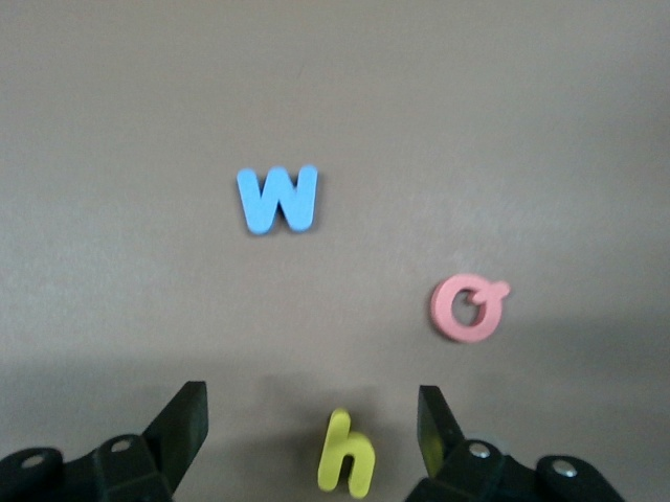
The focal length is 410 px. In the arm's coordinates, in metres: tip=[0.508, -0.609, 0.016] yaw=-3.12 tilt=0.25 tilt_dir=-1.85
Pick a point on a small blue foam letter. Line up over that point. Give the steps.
Small blue foam letter: at (296, 199)
Going straight down, the gripper lands at: (312, 396)
Gap right in the image ≈ -0.007 m
Gap up in the image ≈ 0.092 m
Image right, in the arm's axes = (cos(yaw), sin(yaw)) = (cos(-3.12), sin(-3.12)) = (-1.000, -0.022)
Image up, in the arm's axes = (-sin(yaw), cos(yaw)) = (0.022, -1.000)
Move = gap right × image right + gap up × image up = -0.007 × (-1.000, -0.022) + 0.092 × (0.022, -1.000) = (0.009, -0.092) m
Target = tip + move = (0.508, -0.609) + (0.009, -0.092) = (0.517, -0.701) m
Distance to move = √(0.009² + (-0.092)²) = 0.092 m
Lined up before the move (within 0.02 m)? 0.092 ≥ 0.02, so no
